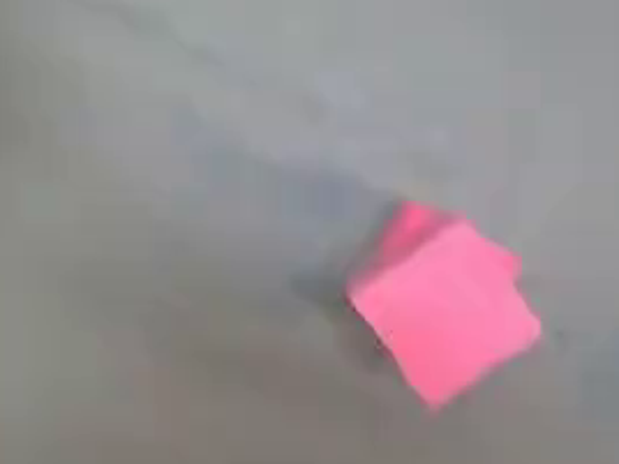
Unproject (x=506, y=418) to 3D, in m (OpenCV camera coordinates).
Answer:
(0.113, 0.107, 0.502)

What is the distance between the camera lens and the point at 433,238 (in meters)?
0.381

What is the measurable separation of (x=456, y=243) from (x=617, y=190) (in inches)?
6.41

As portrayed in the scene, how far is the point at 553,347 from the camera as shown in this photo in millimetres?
500

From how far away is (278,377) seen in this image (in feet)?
1.646

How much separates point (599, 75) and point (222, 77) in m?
0.205

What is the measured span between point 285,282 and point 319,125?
3.48 inches

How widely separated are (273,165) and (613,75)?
19.2cm

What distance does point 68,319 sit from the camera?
500 millimetres

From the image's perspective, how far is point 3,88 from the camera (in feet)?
1.622

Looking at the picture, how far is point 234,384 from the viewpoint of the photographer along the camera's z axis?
0.502 metres

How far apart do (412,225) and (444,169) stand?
0.047m

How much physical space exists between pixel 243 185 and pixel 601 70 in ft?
0.674

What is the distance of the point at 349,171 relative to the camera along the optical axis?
19.51 inches

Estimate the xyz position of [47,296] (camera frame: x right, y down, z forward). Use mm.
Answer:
(-146, 37, 500)

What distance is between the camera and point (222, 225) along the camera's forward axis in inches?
19.58

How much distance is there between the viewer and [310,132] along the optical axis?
0.494m

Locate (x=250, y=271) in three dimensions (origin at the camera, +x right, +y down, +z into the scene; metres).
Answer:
(-0.033, 0.022, 0.499)
